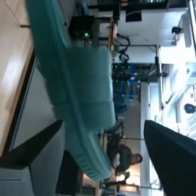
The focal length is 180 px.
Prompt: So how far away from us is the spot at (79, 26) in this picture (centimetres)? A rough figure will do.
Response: 357 centimetres

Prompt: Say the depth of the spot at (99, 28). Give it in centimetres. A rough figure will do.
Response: 386 centimetres

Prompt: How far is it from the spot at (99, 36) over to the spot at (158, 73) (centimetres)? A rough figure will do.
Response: 170 centimetres

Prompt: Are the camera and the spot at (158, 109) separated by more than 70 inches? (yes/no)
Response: yes

